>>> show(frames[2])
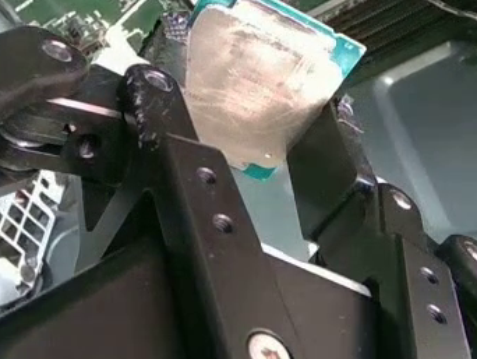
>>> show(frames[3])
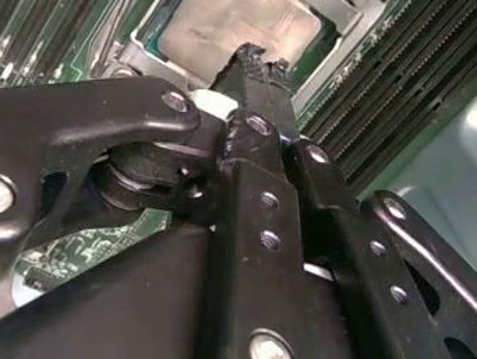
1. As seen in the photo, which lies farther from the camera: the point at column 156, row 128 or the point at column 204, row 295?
the point at column 156, row 128
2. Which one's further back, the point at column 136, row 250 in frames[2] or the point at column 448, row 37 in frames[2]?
the point at column 448, row 37 in frames[2]
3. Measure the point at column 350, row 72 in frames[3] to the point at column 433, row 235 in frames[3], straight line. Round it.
0.09 m
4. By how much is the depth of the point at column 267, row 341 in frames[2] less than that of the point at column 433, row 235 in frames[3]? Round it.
0.05 m
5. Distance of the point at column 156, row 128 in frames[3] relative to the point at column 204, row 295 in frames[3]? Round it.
0.04 m
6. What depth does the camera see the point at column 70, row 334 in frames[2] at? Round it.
0.06 m
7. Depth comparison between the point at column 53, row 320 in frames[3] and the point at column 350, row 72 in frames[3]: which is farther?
the point at column 350, row 72 in frames[3]
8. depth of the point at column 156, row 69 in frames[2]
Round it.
0.12 m
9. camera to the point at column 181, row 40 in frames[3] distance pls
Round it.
0.18 m
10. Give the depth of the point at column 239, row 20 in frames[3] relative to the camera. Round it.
0.17 m
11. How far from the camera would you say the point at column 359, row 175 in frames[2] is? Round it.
0.13 m
